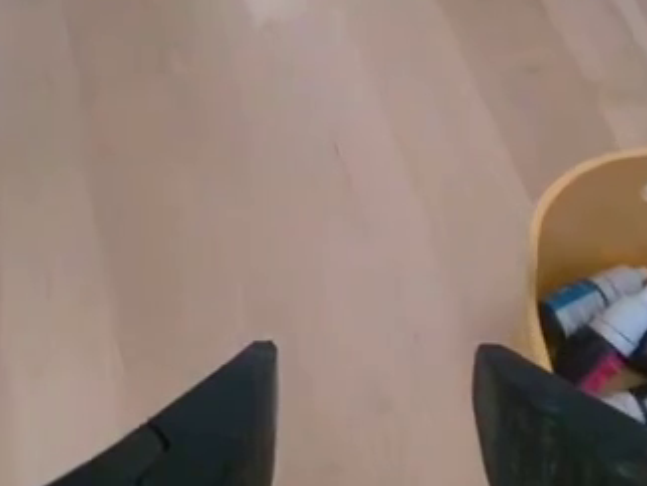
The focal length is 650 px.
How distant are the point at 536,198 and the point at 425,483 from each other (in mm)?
132

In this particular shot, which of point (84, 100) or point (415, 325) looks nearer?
point (415, 325)

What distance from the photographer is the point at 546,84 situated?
312mm

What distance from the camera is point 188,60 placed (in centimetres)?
33.0

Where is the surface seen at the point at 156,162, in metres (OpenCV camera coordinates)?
(-0.078, -0.038, 0.304)

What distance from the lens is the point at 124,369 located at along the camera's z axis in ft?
0.85

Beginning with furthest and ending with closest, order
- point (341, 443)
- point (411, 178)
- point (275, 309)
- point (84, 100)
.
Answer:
point (84, 100) → point (411, 178) → point (275, 309) → point (341, 443)

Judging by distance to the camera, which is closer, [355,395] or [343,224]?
[355,395]

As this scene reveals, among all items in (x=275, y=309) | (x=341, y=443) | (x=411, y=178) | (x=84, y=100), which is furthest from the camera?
(x=84, y=100)

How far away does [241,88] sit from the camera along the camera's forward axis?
12.59 inches

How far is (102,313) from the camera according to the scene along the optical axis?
0.27 meters

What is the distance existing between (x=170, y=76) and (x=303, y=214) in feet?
0.34

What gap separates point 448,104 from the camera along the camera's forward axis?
1.017 ft

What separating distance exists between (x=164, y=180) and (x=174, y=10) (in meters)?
0.10

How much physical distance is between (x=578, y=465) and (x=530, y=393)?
0.01 m

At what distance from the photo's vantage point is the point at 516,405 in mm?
86

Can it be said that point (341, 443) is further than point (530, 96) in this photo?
No

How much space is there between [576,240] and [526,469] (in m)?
0.16

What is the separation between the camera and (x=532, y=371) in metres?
0.09

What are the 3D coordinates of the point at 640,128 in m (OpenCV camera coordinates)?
(0.145, -0.052, 0.299)

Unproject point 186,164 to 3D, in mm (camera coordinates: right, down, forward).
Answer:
(-64, -36, 302)

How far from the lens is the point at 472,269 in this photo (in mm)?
272

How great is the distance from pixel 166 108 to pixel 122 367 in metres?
0.13
